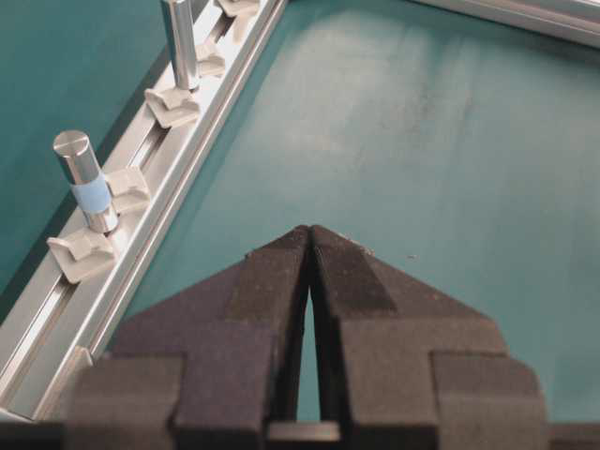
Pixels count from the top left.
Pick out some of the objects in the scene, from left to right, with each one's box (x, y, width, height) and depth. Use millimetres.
silver aluminum rail: [0, 0, 287, 420], 222 mm
beige plastic bracket: [47, 228, 68, 55], 230 mm
silver metal cylinder: [53, 130, 65, 102], 201 mm
beige plastic bracket: [105, 167, 46, 48], 249 mm
beige plastic bracket: [144, 87, 56, 41], 278 mm
silver metal cylinder: [160, 0, 39, 90], 249 mm
beige plastic bracket: [196, 40, 30, 37], 295 mm

